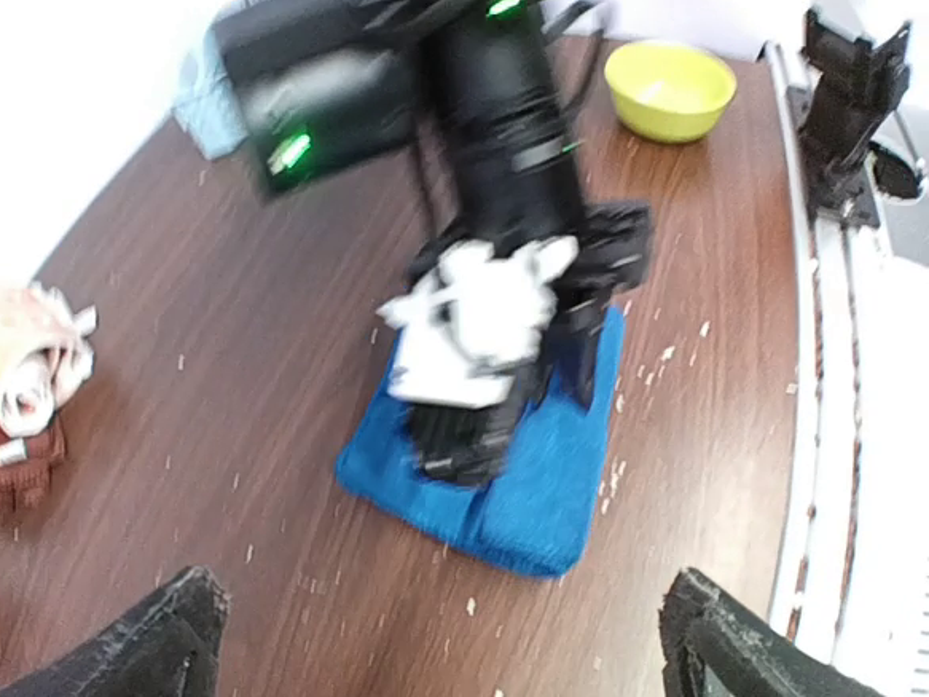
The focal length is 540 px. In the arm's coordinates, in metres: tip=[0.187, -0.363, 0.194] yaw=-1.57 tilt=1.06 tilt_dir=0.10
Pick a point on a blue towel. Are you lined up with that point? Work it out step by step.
Blue towel: at (523, 522)
Going straight down, the gripper lands at: (500, 645)
Gap right in the picture ≈ 0.015 m
Gap up in the picture ≈ 0.054 m
Picture right, in the arm's axes = (cos(yaw), sin(yaw)) = (cos(-1.57), sin(-1.57)) = (0.001, -1.000)
Picture up, in the arm's axes = (-sin(yaw), cos(yaw)) = (1.000, 0.001)
Move = gap right · picture right + gap up · picture up = 0.015 · (0.001, -1.000) + 0.054 · (1.000, 0.001) = (0.054, -0.015) m
Target = tip + move = (0.187, -0.363) + (0.054, -0.015) = (0.241, -0.378) m
Distance to move = √(0.054² + (-0.015)²) = 0.056 m
Lined up (within 0.02 m)? 0.056 ≥ 0.02, so no
